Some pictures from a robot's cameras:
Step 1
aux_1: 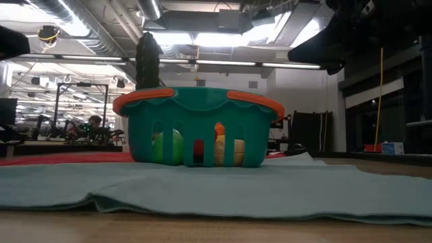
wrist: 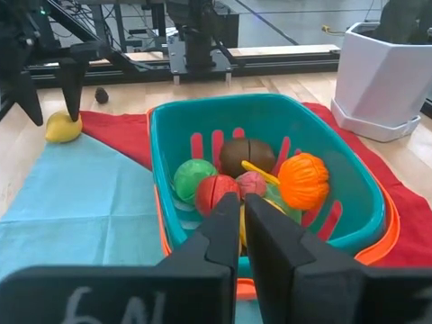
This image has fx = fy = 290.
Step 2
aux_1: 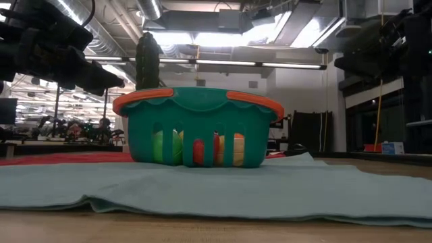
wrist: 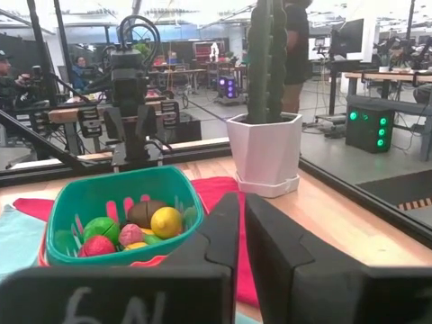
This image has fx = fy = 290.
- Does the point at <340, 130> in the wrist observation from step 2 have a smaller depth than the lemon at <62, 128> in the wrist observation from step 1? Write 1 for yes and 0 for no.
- 0
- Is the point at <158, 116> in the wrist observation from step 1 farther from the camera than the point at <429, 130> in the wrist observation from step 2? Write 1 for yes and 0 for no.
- 0
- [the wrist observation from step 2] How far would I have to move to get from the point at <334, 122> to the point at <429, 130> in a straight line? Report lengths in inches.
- 51.5 inches.
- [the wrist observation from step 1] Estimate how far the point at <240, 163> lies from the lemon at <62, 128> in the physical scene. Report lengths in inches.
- 10.1 inches.
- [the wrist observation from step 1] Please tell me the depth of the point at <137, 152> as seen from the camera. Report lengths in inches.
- 15.7 inches.
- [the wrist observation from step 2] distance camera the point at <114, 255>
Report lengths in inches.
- 10.2 inches.
